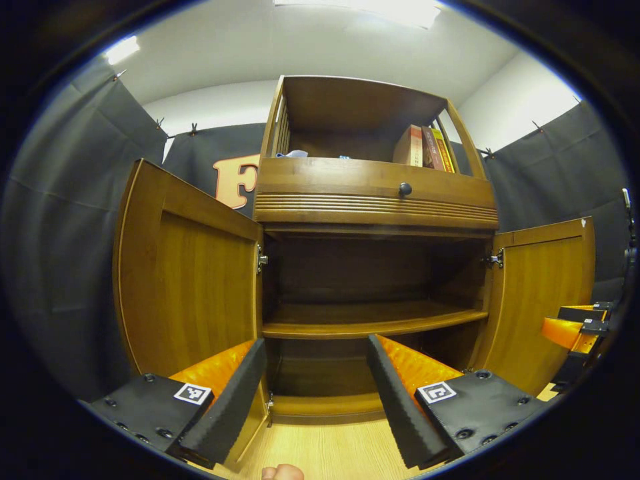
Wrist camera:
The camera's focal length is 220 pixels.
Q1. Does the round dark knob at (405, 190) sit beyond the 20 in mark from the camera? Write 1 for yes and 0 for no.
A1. 0

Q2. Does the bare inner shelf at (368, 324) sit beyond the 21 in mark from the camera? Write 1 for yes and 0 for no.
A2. 0

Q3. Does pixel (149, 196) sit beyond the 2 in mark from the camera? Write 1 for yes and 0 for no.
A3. 1

